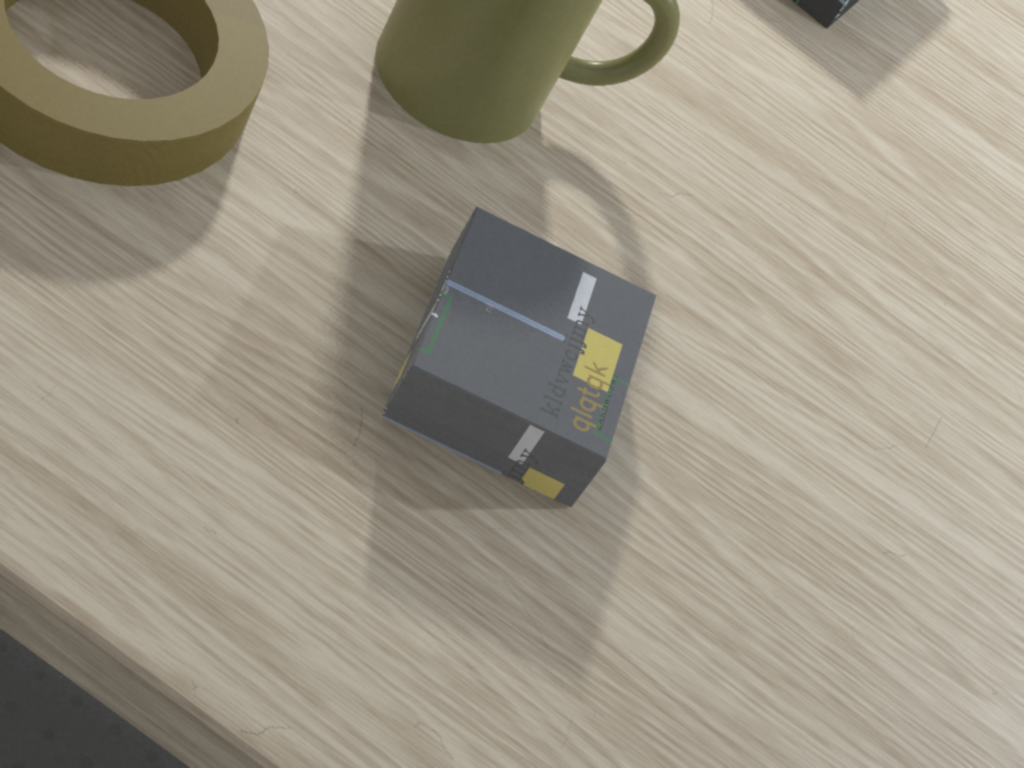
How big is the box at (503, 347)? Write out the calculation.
True size ≈ 7.4 cm
Endpoints: (425, 310), (622, 404)
Size in pixels = √((622 - 425)² + (404 - 310)²) = 218 px
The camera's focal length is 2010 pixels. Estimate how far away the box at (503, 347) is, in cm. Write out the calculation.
Distance = focal length × true size / size in pixels = 2010 × 7.4 / 218 = 68.2 cm
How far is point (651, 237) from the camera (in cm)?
78.1
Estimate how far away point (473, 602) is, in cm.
64.9
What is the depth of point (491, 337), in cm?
67.6
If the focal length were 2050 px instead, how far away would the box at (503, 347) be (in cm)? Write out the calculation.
Distance = focal length × true size / size in pixels = 2050 × 7.4 / 218 = 69.6 cm
